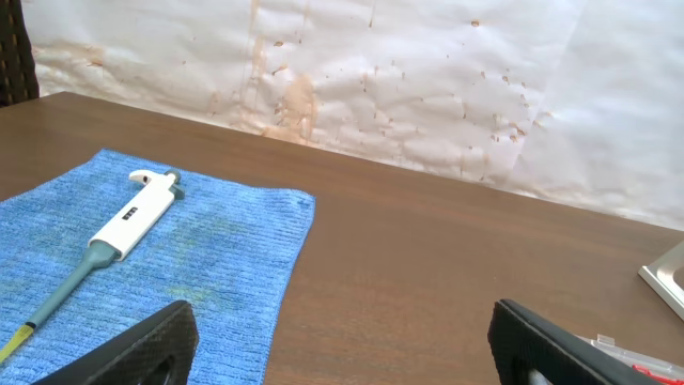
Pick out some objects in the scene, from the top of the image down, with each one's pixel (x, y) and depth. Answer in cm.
- white and gray pipette: [118, 237]; 31.2 cm
- blue towel: [230, 250]; 35.1 cm
- silver metal frame: [658, 275]; 44.4 cm
- clear plastic box: [657, 368]; 32.0 cm

